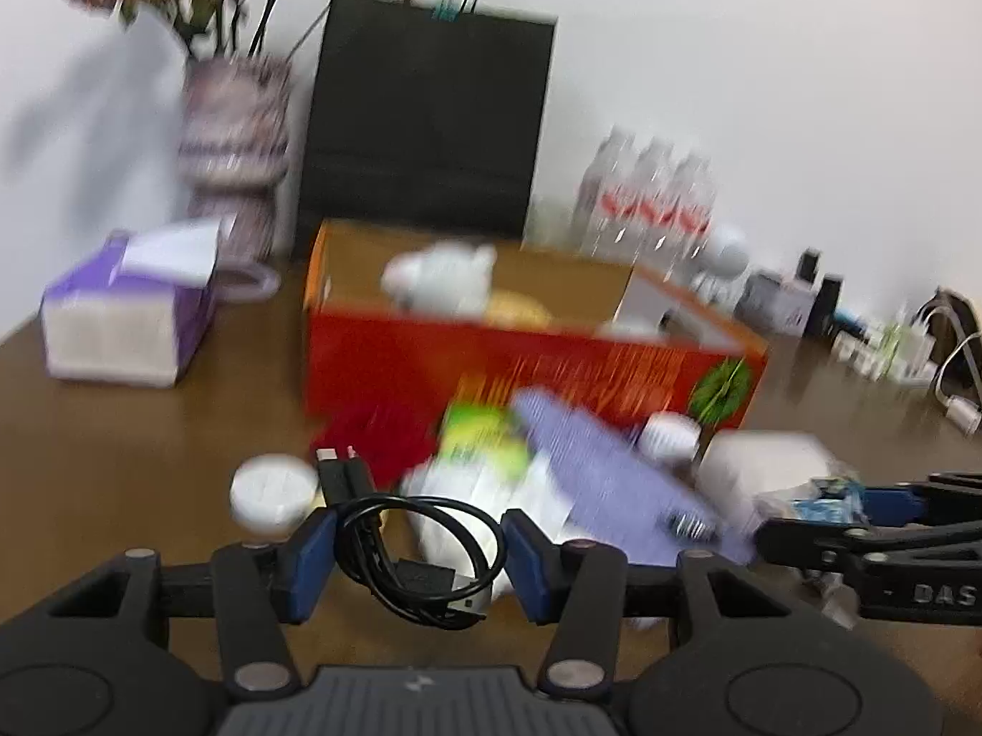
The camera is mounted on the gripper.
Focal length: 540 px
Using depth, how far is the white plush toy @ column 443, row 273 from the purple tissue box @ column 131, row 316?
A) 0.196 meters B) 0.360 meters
A
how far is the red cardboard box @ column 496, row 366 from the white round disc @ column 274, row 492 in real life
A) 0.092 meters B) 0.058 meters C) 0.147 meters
C
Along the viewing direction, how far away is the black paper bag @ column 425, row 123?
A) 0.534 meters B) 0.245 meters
A
